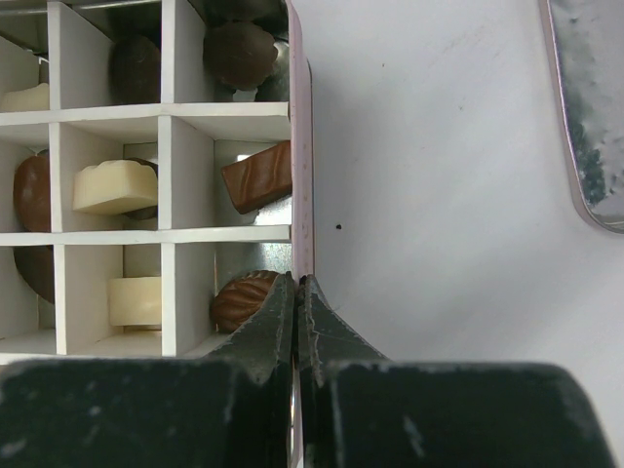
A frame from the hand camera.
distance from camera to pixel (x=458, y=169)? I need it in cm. 21.3 centimetres
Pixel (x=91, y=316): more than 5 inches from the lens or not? yes
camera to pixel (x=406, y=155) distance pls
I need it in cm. 21.3 centimetres
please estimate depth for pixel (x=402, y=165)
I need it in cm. 21.3 centimetres
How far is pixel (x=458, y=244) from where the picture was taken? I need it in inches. 8.4 inches
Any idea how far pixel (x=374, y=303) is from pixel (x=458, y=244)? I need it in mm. 52 millimetres
